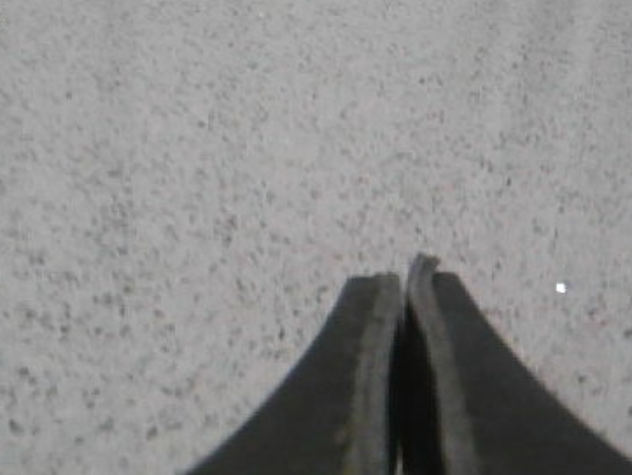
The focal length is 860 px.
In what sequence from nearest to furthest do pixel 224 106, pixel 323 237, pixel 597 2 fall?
pixel 323 237
pixel 224 106
pixel 597 2

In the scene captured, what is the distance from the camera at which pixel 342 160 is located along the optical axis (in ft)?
0.904

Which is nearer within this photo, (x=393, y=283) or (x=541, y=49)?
(x=393, y=283)

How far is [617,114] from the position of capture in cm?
31.0

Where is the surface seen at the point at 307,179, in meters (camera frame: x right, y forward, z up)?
(-0.003, 0.265, 0.018)

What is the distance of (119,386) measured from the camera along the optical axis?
196mm

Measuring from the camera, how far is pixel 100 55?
0.329 meters

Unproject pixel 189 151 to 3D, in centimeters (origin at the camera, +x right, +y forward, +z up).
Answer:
(-4.0, 27.5, 2.7)

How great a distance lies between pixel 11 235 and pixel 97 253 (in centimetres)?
2.4

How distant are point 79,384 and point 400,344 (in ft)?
0.354

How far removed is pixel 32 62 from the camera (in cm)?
32.1

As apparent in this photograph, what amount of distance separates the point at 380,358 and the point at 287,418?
17 mm

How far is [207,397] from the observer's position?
0.194m

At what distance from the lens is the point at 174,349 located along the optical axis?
0.205 meters

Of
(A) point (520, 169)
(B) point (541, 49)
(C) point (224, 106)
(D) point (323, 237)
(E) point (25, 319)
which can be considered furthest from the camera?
(B) point (541, 49)

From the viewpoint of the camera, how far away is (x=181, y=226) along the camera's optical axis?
243 mm

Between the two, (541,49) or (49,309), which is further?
(541,49)

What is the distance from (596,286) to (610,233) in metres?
0.026

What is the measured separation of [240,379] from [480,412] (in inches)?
4.79

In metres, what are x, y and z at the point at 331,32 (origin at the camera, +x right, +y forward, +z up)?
(0.006, 0.358, 0.087)

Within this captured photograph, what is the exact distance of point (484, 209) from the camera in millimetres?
256

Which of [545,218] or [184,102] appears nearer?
[545,218]
